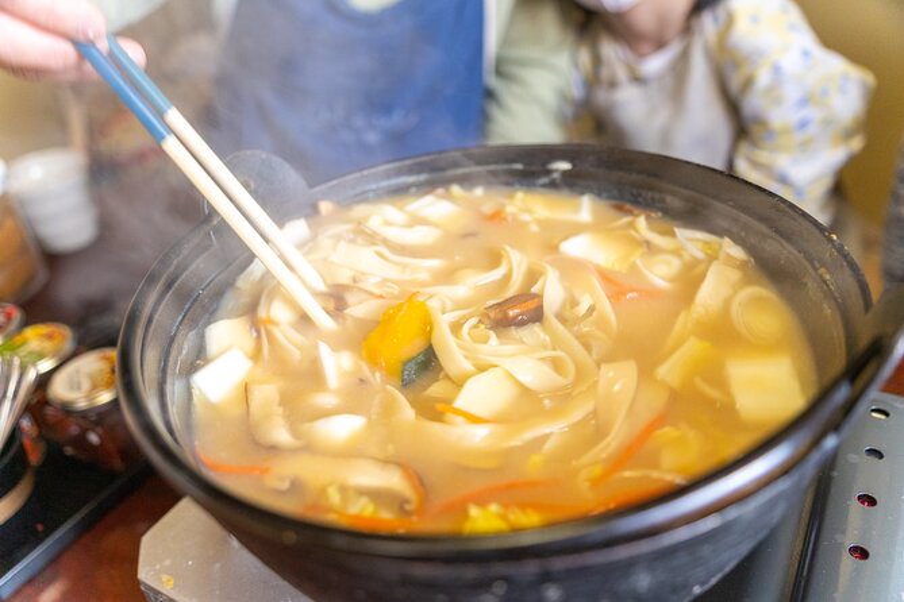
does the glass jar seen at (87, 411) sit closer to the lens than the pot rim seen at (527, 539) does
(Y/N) N
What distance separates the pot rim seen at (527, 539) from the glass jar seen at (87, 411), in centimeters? approx 34.4 cm
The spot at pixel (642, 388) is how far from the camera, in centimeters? About 53.0 cm from the camera.
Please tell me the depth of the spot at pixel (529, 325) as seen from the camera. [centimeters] About 58.5 cm from the camera.
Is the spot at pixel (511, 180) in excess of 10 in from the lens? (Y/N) Y
